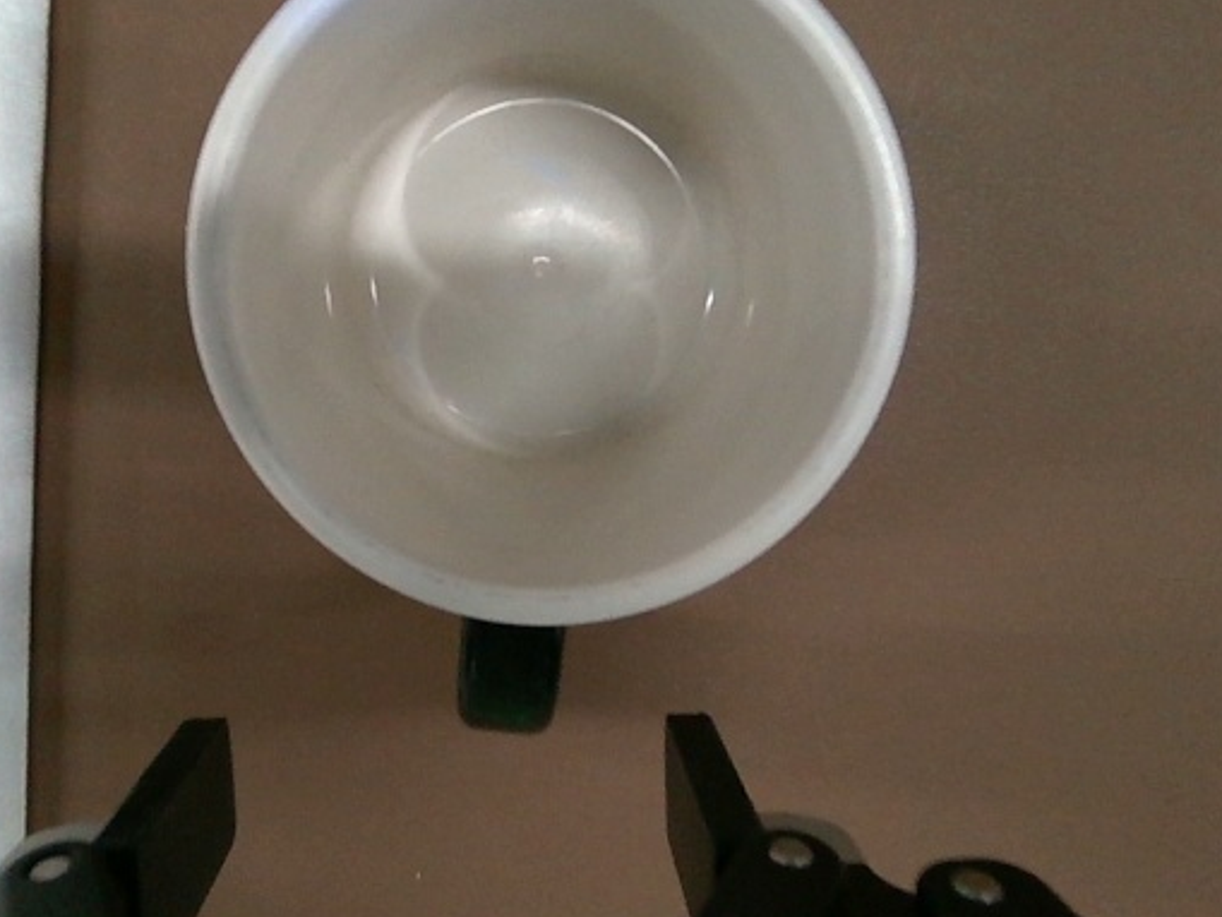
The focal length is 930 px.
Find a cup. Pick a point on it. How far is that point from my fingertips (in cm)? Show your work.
Where the fingertips would meet: pixel (448, 745), depth ≈ 16.4 cm
Cup: pixel (555, 222), depth ≈ 20.1 cm
Ahead = object depth - fingertip depth = 20.1 - 16.4 = 3.7 cm
Right of the fingertips ≈ 2.1 cm
Down from the fingertips ≈ -10.0 cm
Distance = sqrt(ahead^2 + right^2 + down^2) = sqrt(3.7^2 + 2.1^2 + (-10.0)^2) = 10.9 cm
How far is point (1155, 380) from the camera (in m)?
0.204
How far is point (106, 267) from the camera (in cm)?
20.7
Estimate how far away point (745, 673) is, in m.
0.217
